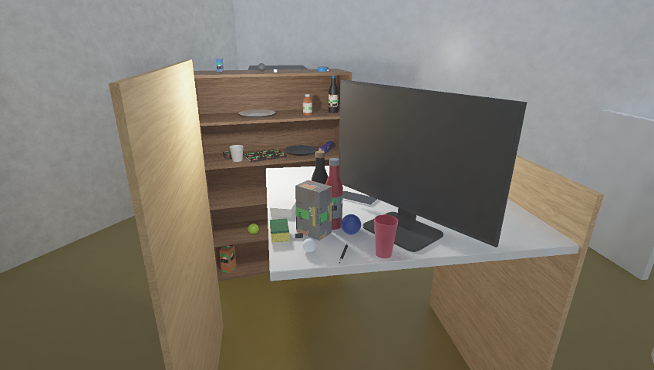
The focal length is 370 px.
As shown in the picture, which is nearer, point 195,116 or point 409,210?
point 409,210

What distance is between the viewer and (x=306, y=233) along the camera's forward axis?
1179 mm

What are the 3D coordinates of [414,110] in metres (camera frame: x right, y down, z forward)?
(0.249, -0.212, 1.063)

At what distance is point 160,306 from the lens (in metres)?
0.97

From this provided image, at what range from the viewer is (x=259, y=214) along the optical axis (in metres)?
2.69

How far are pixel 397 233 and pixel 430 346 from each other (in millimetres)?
1097

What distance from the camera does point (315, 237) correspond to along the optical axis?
1.16m

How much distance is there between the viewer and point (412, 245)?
3.650 ft

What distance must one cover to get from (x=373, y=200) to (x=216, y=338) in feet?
3.51

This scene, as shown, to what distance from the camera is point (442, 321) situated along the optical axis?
83.13 inches

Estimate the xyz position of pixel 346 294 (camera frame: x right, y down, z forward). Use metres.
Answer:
(0.124, 0.689, 2.360)

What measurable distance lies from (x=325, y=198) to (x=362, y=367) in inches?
44.29

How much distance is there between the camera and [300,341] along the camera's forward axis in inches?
78.39

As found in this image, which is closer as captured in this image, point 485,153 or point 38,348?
point 485,153

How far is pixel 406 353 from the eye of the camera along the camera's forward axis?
1.92m

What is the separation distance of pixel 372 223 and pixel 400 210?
0.338 feet

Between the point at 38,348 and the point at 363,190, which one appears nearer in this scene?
the point at 363,190
